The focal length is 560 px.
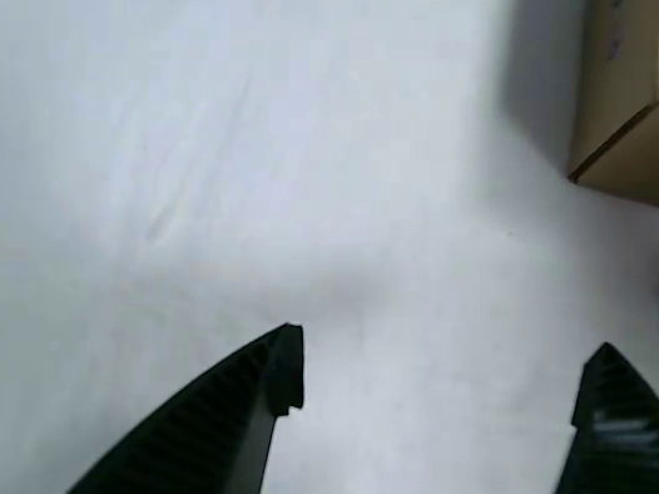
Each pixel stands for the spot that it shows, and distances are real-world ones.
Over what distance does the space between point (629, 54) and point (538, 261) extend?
0.073 metres

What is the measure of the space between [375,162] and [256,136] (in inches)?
1.73

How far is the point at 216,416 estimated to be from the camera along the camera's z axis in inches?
3.98

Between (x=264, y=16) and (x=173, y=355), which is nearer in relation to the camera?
(x=173, y=355)

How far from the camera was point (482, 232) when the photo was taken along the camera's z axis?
199 mm

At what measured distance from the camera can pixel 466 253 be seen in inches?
7.70

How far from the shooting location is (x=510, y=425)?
6.92 inches

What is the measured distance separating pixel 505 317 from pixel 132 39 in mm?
168

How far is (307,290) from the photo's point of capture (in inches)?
7.27

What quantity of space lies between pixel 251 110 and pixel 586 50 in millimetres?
134

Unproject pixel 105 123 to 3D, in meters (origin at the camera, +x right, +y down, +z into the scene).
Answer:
(-0.078, -0.043, 0.199)

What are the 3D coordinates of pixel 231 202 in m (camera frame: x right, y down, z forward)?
(-0.034, -0.015, 0.193)

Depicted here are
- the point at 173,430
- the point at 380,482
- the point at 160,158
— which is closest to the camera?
the point at 173,430

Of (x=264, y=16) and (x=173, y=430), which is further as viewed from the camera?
(x=264, y=16)

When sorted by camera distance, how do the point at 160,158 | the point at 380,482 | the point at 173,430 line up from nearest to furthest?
the point at 173,430
the point at 380,482
the point at 160,158

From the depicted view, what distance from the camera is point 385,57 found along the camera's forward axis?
0.223 meters

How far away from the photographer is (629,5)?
19.7 cm

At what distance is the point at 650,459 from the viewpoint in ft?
0.288

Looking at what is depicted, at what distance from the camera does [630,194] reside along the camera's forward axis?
207 mm

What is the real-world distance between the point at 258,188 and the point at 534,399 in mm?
114

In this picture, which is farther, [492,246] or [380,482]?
[492,246]

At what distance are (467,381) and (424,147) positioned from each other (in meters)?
0.086

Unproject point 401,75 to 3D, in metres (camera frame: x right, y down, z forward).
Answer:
(0.028, -0.066, 0.221)
